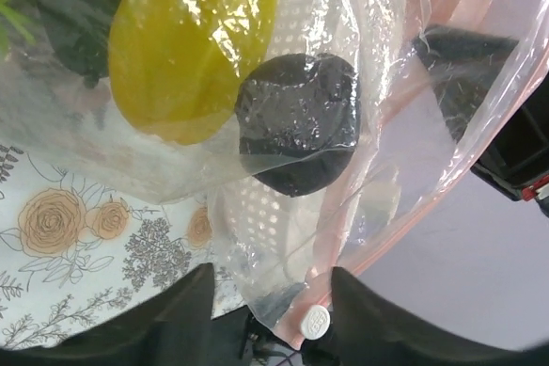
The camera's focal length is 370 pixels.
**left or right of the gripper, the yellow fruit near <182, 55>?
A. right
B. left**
B. left

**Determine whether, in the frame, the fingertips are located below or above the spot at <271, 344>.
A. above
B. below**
A. above

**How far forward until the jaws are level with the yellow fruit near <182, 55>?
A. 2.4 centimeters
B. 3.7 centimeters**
B. 3.7 centimeters

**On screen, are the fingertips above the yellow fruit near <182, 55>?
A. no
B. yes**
A. no

